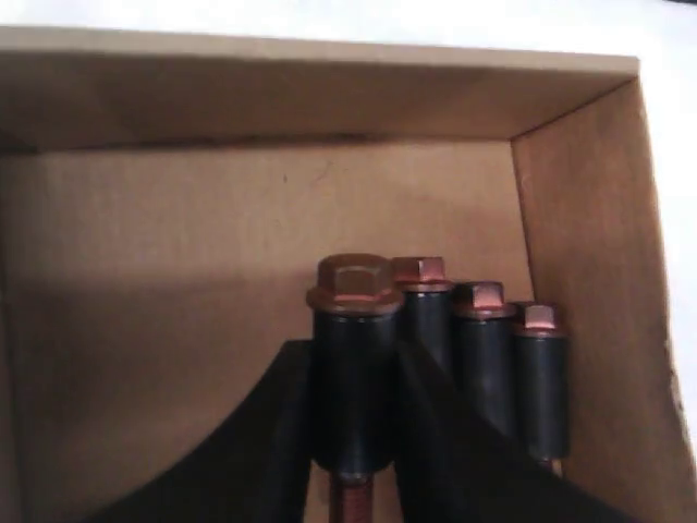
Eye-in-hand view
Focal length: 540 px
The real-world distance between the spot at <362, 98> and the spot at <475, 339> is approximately 2.7 inches.
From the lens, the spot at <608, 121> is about 5.7 inches away.
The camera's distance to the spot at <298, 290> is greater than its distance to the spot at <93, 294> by 0.8 inches.
